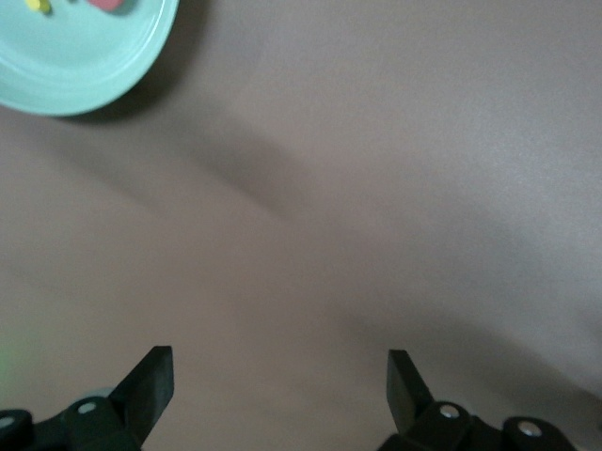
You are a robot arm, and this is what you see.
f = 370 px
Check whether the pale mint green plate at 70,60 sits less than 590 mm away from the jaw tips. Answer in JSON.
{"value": true}
